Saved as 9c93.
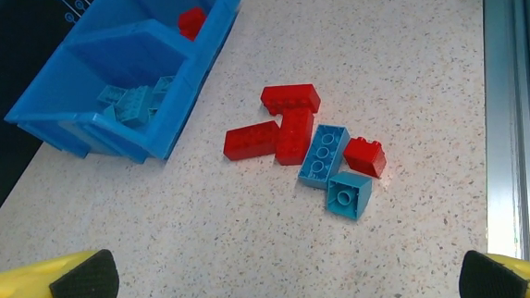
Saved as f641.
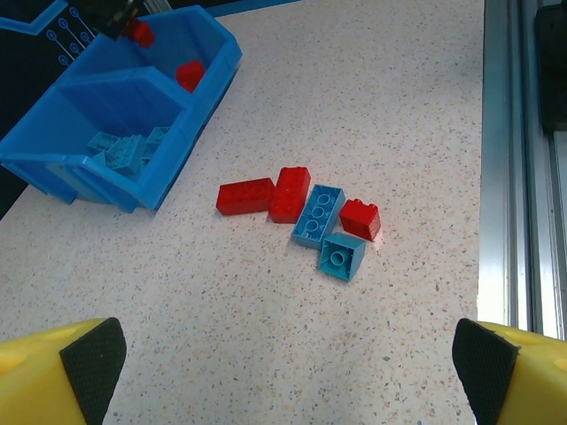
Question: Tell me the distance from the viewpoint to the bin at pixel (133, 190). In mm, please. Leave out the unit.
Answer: 401

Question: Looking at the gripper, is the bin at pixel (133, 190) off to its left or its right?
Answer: left

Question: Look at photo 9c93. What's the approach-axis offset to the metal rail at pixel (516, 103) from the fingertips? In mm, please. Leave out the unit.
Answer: 254

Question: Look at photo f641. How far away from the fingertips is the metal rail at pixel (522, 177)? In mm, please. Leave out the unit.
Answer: 332

